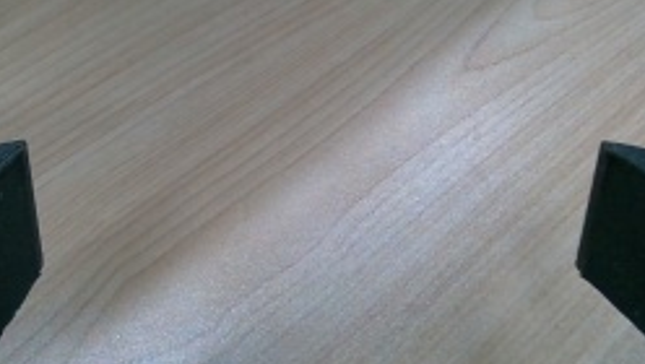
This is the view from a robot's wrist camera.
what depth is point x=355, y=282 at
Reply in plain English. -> The camera sees point x=355, y=282 at a depth of 12.7 cm.
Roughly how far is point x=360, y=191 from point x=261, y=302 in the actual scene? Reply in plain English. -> The real-world distance between point x=360, y=191 and point x=261, y=302 is approximately 3.6 cm.
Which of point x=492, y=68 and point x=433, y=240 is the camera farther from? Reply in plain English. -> Measured from the camera, the farther of point x=492, y=68 and point x=433, y=240 is point x=492, y=68.
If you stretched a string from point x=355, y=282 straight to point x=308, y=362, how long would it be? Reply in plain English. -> The real-world distance between point x=355, y=282 and point x=308, y=362 is approximately 2.0 cm.
